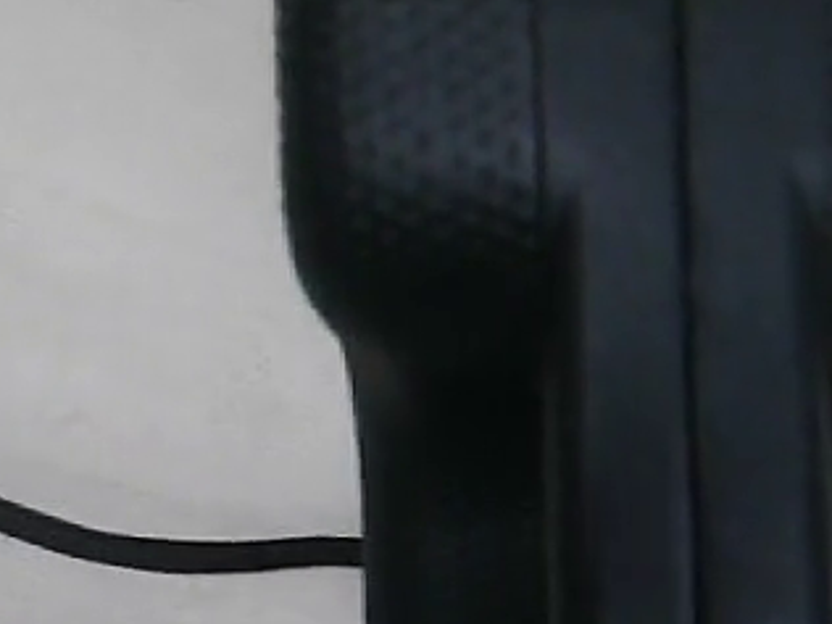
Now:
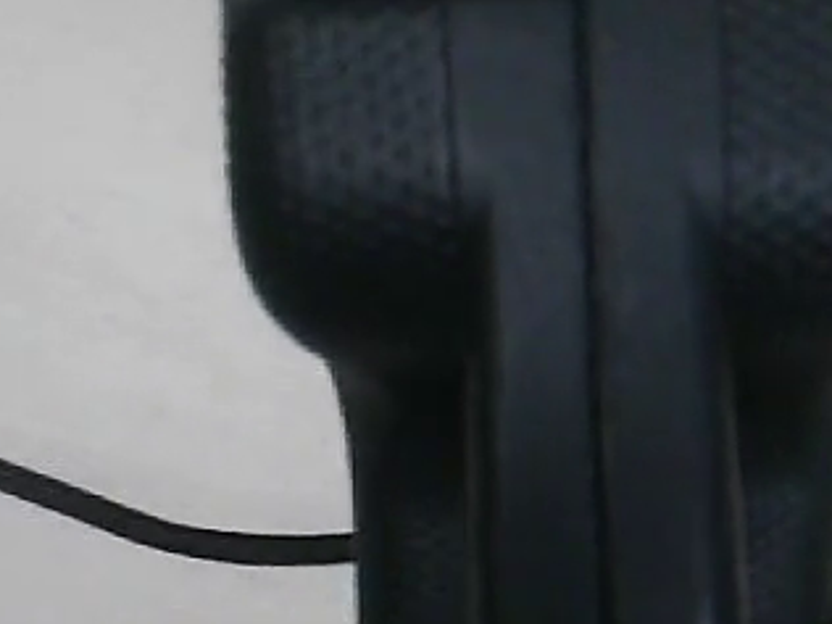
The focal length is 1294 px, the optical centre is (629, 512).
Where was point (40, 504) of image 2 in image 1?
out of view
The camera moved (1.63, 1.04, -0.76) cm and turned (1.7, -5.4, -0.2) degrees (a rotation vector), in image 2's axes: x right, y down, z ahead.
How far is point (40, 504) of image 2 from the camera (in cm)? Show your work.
Match in image 1: out of view, so can't triangulate
Estimated depth ≈ 31.1 cm
